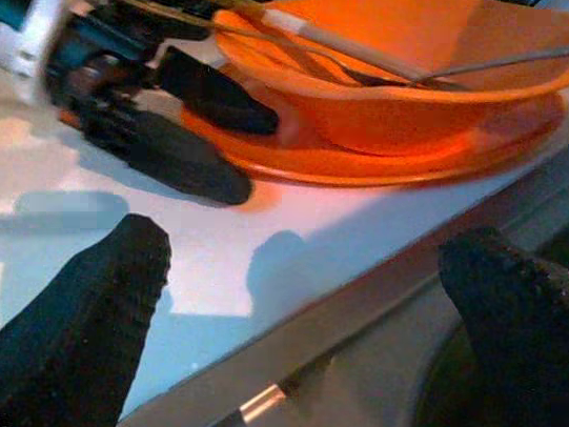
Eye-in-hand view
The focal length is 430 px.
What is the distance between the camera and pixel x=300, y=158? It's roughly 21.6 cm from the lens.
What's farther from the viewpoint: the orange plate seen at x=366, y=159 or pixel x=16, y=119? Pixel x=16, y=119, it's more distant.
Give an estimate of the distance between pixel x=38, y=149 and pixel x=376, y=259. Somewhere around 20.6 cm.
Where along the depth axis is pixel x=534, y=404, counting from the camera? It's about 7.1 cm away.
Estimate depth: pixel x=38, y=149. That's 24.8 cm.
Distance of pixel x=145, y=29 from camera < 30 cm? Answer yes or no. yes
